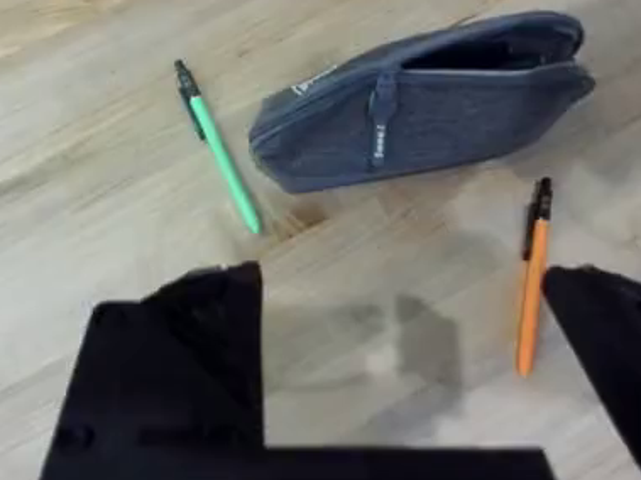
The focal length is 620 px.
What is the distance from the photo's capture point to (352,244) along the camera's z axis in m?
0.458

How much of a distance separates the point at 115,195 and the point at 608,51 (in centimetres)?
40.1

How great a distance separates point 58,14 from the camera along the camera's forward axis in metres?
0.464

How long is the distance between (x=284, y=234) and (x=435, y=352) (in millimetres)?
137

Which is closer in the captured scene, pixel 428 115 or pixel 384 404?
pixel 428 115

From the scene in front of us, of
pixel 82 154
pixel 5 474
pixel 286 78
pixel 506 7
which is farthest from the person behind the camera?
pixel 506 7

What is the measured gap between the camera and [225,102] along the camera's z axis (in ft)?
1.530

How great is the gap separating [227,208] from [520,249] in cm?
21.8

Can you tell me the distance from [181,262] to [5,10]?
0.244 metres

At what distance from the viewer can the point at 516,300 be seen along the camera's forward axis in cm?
46.4

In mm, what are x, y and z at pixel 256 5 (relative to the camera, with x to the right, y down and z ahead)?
(-51, -186, 483)

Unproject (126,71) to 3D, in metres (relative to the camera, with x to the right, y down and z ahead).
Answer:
(-0.150, -0.130, 0.462)

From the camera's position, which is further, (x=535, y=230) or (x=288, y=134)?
(x=535, y=230)

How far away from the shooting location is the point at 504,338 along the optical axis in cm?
45.7

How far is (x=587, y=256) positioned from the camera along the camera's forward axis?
47.6 centimetres

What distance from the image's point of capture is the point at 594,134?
49.5cm

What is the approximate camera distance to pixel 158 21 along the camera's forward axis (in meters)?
0.472

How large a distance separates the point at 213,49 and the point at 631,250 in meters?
0.350

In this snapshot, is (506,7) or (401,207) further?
(506,7)

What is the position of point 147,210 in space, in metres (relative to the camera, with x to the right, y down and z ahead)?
(-0.127, -0.022, 0.444)

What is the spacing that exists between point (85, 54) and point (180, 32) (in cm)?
7.5

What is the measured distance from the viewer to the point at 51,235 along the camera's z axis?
433mm

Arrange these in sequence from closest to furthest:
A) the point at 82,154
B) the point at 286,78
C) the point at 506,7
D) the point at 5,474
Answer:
1. the point at 5,474
2. the point at 82,154
3. the point at 286,78
4. the point at 506,7
